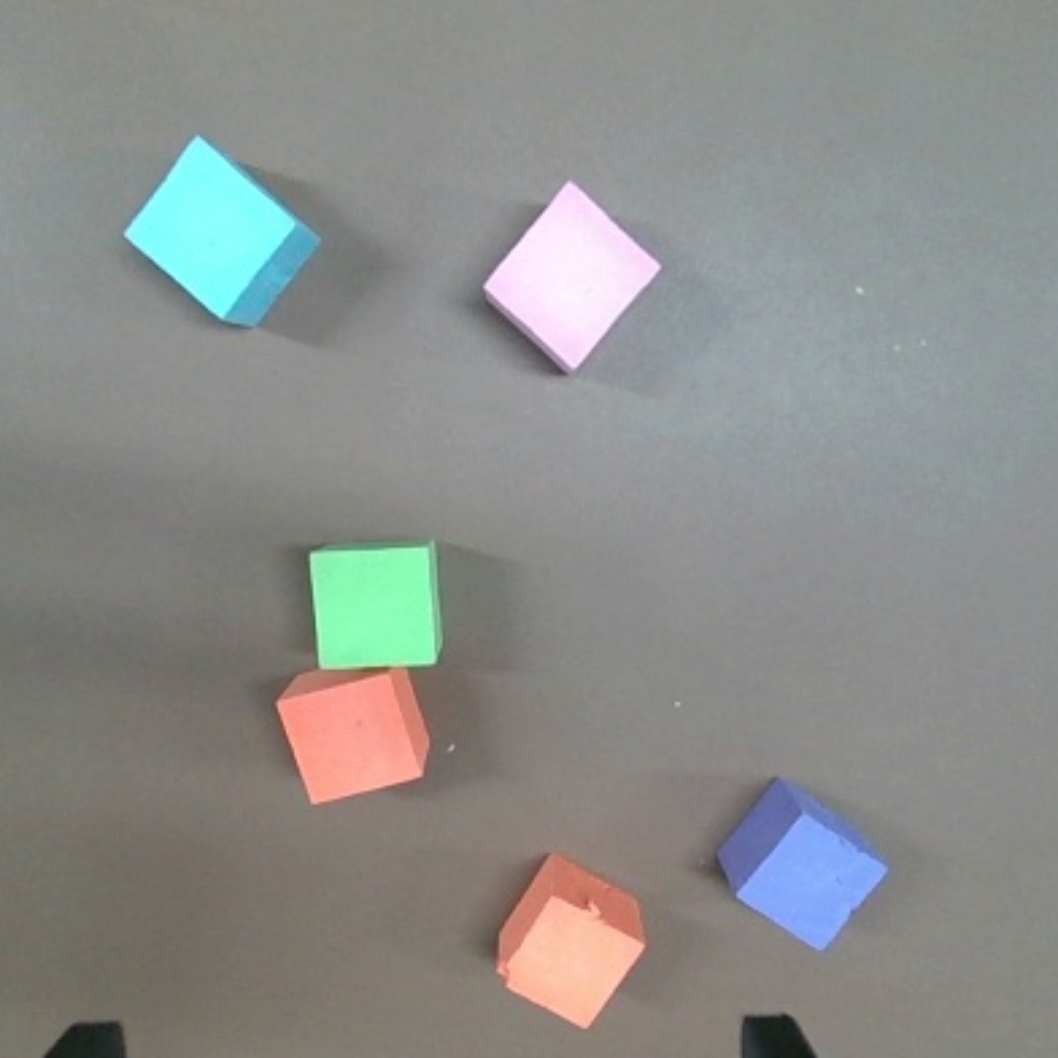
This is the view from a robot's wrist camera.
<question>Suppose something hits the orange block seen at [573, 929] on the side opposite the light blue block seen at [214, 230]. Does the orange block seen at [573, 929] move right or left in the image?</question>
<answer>left</answer>
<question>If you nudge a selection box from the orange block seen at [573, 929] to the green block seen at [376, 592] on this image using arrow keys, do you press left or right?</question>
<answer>left</answer>
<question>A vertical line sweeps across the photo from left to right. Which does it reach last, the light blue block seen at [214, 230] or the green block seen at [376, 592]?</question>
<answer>the green block</answer>
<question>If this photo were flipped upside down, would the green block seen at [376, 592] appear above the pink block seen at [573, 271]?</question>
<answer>yes</answer>
